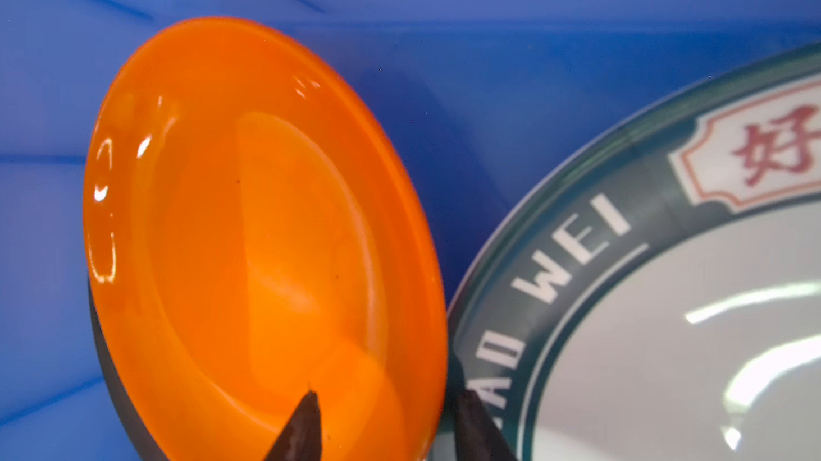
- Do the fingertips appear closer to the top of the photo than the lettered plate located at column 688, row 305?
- No.
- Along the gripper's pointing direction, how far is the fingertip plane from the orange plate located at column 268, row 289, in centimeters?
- Approximately 4.1 cm.
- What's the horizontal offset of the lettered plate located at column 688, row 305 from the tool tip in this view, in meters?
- 0.067 m to the right.
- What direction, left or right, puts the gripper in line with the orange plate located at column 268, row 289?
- Left.
